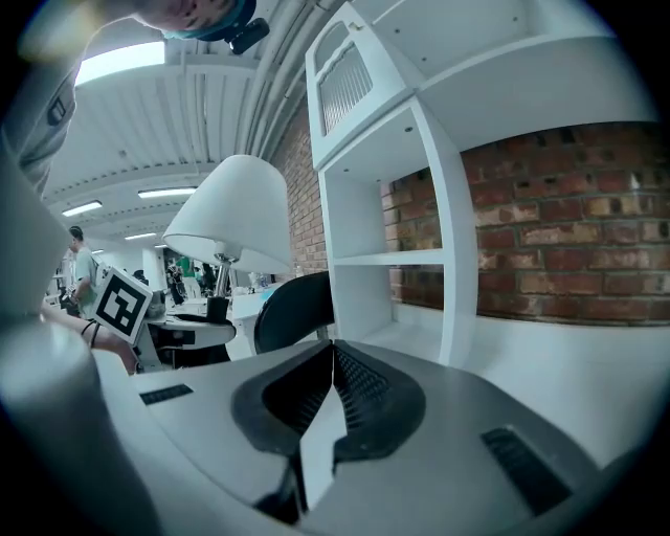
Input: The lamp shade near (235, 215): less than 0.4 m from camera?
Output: yep
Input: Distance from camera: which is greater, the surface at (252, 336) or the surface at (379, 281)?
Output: the surface at (252, 336)
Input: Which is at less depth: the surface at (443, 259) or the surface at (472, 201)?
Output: the surface at (443, 259)
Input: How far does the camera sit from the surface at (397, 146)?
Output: 0.269 m
